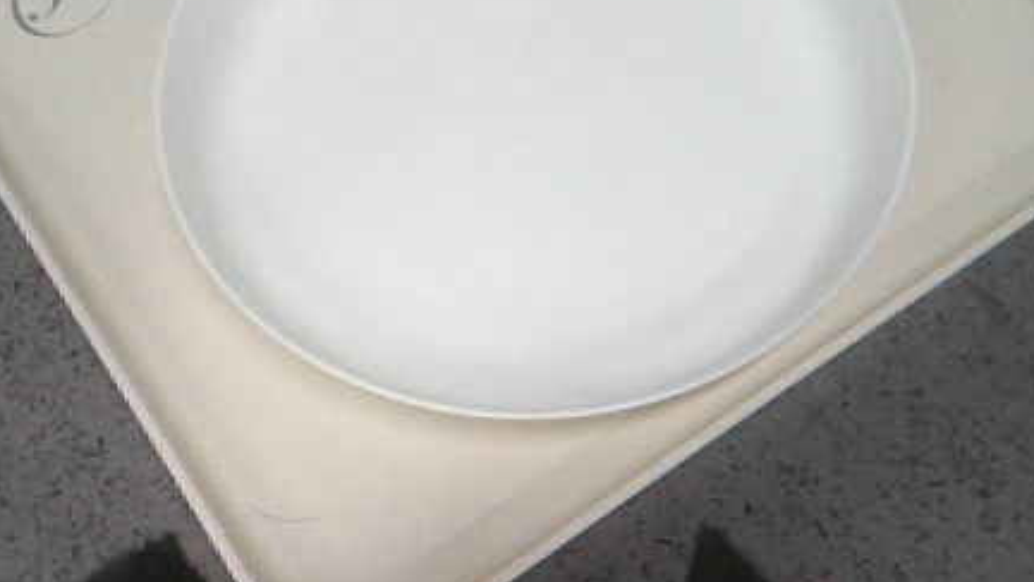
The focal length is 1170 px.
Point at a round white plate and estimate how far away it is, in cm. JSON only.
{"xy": [534, 128], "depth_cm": 30.2}
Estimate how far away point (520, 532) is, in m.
0.260
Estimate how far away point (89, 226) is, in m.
0.300
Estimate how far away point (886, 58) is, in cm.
29.3
